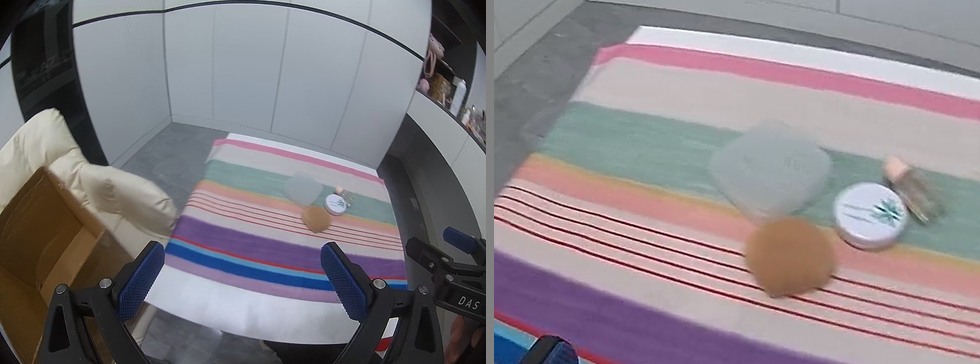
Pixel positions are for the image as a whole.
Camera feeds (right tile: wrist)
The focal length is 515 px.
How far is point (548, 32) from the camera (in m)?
1.478
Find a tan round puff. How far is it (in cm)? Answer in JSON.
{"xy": [790, 258], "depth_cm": 37.8}
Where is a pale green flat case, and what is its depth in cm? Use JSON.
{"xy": [771, 170], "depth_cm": 41.5}
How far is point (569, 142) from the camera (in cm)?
47.9
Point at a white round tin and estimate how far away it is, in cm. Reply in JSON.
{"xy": [868, 215], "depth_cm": 39.7}
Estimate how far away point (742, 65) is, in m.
0.547
